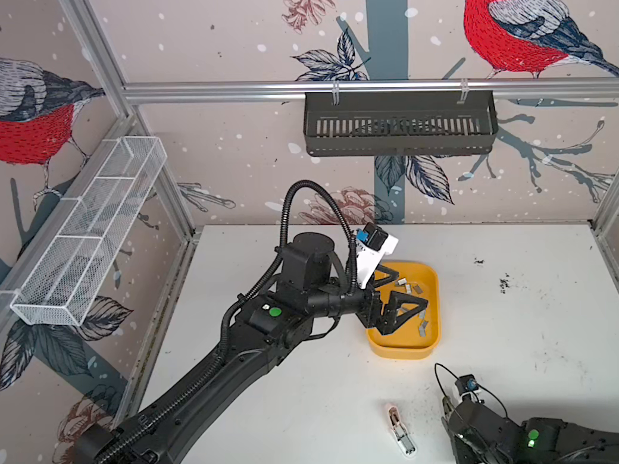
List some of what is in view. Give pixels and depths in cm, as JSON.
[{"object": "white wire mesh shelf", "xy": [91, 220], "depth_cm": 81.5}]
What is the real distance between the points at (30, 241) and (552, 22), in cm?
104.1
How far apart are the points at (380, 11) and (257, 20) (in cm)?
24.8
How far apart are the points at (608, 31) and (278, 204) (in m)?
0.880
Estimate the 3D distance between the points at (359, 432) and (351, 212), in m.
0.619
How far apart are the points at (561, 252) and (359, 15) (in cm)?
77.6
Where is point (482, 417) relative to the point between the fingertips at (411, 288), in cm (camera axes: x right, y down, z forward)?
10.0, 18.8, -7.1
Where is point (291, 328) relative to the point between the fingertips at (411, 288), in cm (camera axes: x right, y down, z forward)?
-16.8, 4.0, -16.4
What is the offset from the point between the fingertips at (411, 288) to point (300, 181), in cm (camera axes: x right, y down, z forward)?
-16.2, -15.2, -13.7
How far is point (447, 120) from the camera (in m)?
0.959
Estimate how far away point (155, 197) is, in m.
1.130
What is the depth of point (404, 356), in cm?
95.9
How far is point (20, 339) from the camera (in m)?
0.703
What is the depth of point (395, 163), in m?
1.131
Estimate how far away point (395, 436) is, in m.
0.848
